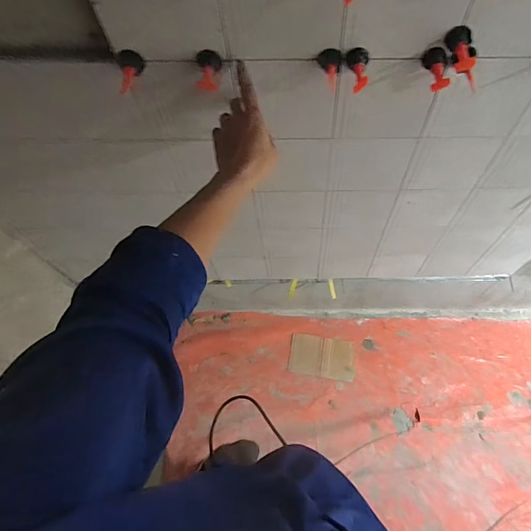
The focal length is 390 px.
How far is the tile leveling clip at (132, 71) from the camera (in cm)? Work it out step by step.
Edge pixels: (121, 50), (127, 92)
Actual size: about 5.7 cm
Size in pixels = sqrt((127 - 121)^2 + (92 - 50)^2) = 42 px
Distance = focal length * actual size / size in pixels = 390 * 5.7 / 42 = 52.9 cm
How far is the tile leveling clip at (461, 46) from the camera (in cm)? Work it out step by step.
Edge pixels: (456, 26), (465, 68)
Actual size: about 5.5 cm
Size in pixels = sqrt((465 - 456)^2 + (68 - 26)^2) = 43 px
Distance = focal length * actual size / size in pixels = 390 * 5.5 / 43 = 49.9 cm
